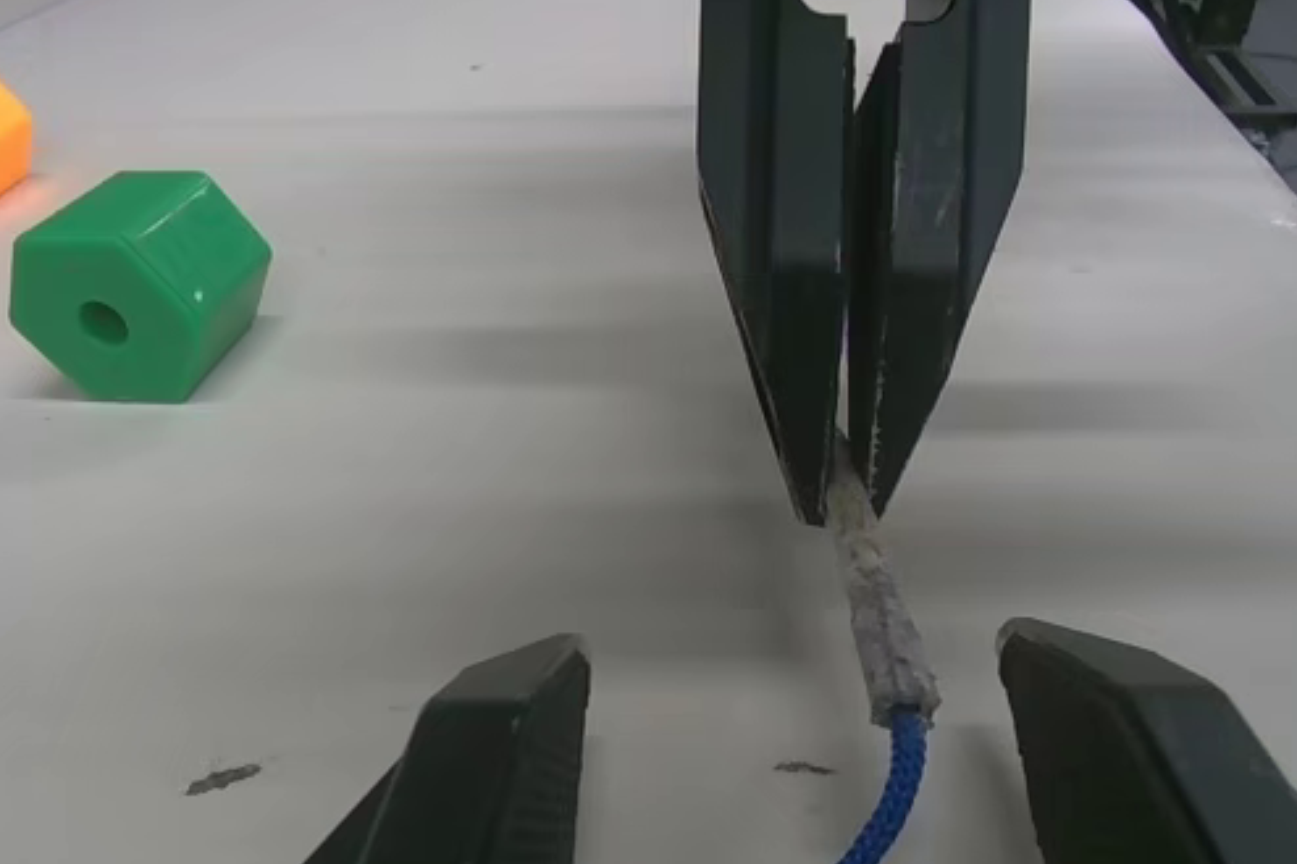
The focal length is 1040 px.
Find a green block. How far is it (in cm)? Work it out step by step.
Pixel: (135, 284)
Opposite edges: (58, 365), (220, 192)
Apparent size = √((220 − 58)² + (365 − 192)²) = 237 px
Actual size ≈ 3.9 cm
Distance = focal length × actual size ÷ apparent size = 1040 × 3.9 ÷ 237 = 17.1 cm
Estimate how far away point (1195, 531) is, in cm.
13.7
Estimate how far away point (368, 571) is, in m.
0.14
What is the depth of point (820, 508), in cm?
11.9
